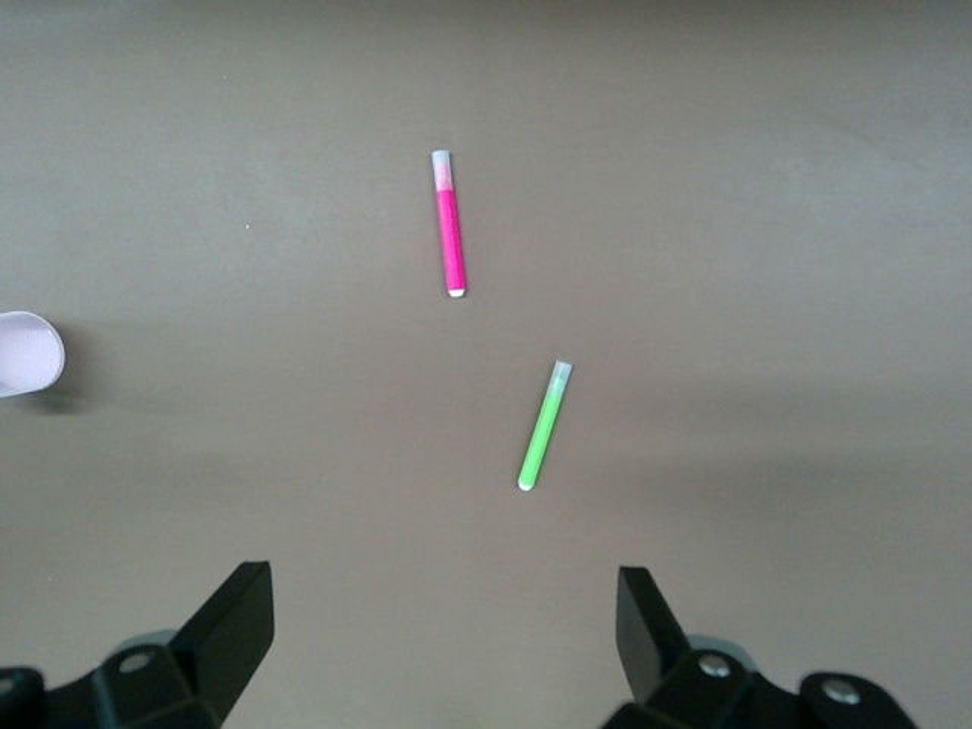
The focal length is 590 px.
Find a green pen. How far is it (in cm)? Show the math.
Pixel: (562, 371)
Endpoints: (524, 489), (564, 361)
Span in the image = sqrt((564 - 524)^2 + (489 - 361)^2) = 134 px
Actual span ≈ 13.2 cm
Depth = focal length * actual span / span in the image = 590 * 13.2 / 134 = 58.1 cm
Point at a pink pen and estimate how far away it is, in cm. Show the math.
Pixel: (441, 158)
Endpoints: (441, 150), (457, 297)
Span in the image = sqrt((457 - 441)^2 + (297 - 150)^2) = 148 px
Actual span ≈ 13.3 cm
Depth = focal length * actual span / span in the image = 590 * 13.3 / 148 = 53.0 cm
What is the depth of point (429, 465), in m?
0.59
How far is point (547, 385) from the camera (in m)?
0.57
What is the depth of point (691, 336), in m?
0.56
